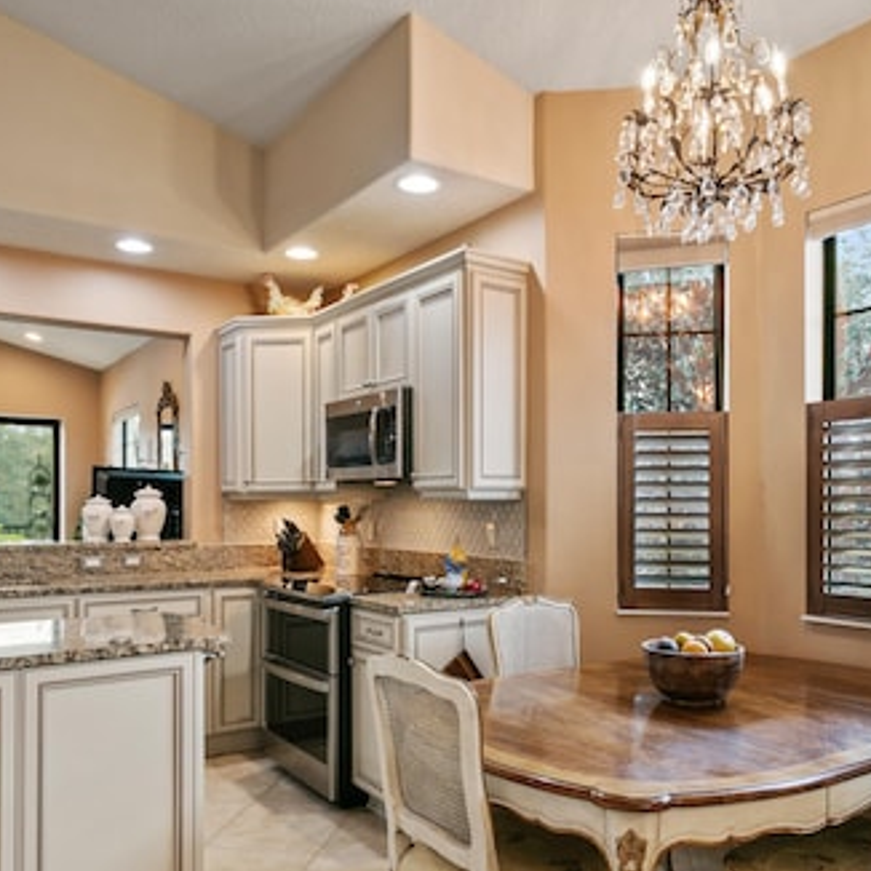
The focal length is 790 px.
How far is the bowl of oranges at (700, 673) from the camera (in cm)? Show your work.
Edge pixels: (644, 660), (744, 660)
True size: about 28.1 cm
Apparent size = 744 - 644 = 100 px
Distance = focal length * true size / apparent size = 790 * 28.1 / 100 = 222.0 cm
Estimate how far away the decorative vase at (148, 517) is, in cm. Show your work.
Edge pixels: (144, 486), (155, 543)
True size: about 34.9 cm
Apparent size = sqrt((155 - 144)^2 + (543 - 486)^2) = 58 px
Distance = focal length * true size / apparent size = 790 * 34.9 / 58 = 475.4 cm
